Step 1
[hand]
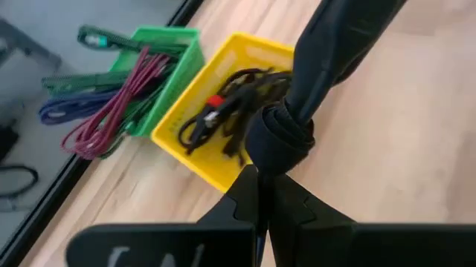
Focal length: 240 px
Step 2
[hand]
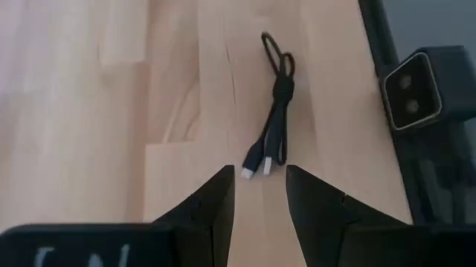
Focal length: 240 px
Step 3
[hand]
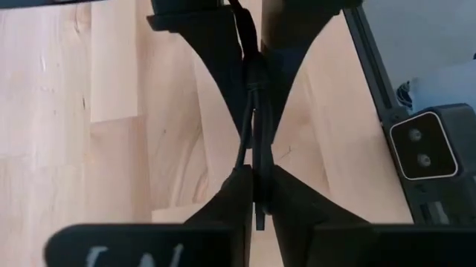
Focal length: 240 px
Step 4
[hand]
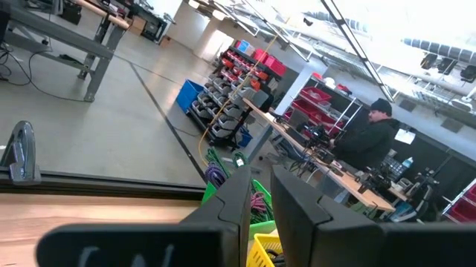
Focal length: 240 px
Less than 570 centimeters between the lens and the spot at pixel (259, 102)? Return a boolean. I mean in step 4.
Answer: True
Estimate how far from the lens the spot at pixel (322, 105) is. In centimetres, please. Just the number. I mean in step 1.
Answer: 26.4
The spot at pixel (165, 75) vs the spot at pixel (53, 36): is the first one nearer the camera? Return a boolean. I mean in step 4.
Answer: False
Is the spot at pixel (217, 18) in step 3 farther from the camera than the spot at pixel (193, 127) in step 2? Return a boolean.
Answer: False
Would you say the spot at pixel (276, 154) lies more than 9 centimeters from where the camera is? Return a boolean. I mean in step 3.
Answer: True
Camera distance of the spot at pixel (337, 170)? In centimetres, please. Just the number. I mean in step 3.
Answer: 19.1
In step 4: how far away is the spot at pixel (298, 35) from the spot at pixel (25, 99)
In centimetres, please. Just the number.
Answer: 448.3
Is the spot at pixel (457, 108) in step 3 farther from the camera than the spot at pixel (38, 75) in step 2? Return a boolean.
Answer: False
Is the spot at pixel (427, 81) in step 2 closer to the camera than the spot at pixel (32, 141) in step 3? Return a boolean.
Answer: True
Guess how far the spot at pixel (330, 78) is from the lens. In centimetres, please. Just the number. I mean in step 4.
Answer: 503.0
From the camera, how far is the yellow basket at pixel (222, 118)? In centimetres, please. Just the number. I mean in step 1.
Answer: 24.3
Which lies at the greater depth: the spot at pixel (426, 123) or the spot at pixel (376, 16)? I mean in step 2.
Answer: spot at pixel (376, 16)
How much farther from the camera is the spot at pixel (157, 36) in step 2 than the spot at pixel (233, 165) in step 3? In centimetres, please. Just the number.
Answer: 3.3
